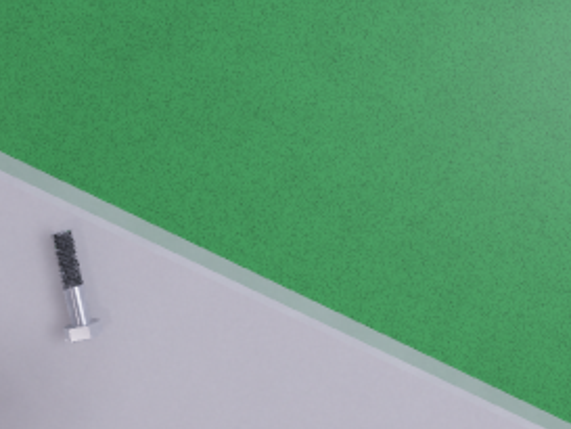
Looking through the camera, the bolt seen at (74,291) is about 0.259 m away.
The distance from the camera to the point at (283,139) comes out to 1.037 m.
Subtracting the depth of the point at (42,417) from that of the point at (295,250) gives 0.782 m.
The camera sees the point at (563,34) at a depth of 1.023 m.
The camera depth at the point at (132,40) is 1.023 m.
